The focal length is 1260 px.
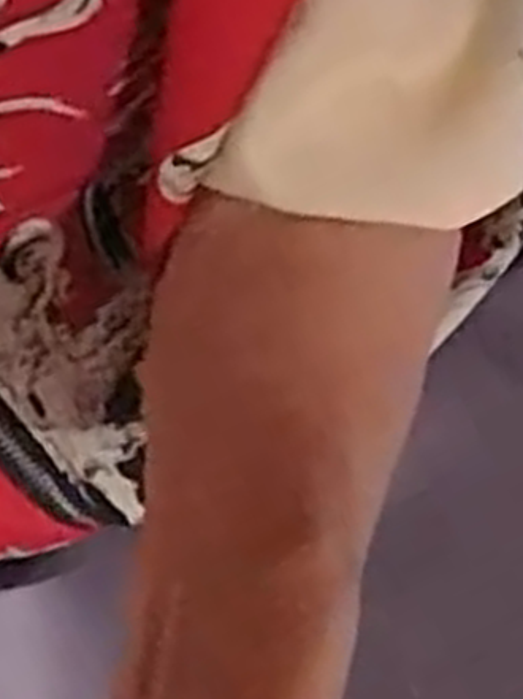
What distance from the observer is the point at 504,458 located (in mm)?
389

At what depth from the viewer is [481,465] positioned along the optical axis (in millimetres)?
391

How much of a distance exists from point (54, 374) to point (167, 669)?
139 mm

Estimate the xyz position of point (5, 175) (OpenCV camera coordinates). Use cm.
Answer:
(-5.8, -4.0, 30.0)

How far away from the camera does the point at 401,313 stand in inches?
10.52

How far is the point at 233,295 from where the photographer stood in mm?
264

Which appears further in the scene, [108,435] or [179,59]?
[108,435]

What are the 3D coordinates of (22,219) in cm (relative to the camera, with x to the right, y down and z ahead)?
(-5.9, -3.2, 32.3)

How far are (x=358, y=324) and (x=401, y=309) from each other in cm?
1.4

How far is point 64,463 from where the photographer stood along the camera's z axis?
336mm

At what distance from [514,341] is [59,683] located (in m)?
0.18

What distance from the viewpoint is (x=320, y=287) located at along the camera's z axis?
25.8 centimetres

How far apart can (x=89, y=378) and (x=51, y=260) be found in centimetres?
3.1

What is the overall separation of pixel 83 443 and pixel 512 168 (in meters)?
0.14

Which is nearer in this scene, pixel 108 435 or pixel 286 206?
pixel 286 206

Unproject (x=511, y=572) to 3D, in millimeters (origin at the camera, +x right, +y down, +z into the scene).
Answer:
(78, 70, 384)

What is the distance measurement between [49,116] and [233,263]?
0.05m

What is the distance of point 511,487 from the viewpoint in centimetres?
38.7

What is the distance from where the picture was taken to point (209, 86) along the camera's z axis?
0.819 ft

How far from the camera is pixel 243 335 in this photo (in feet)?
0.84
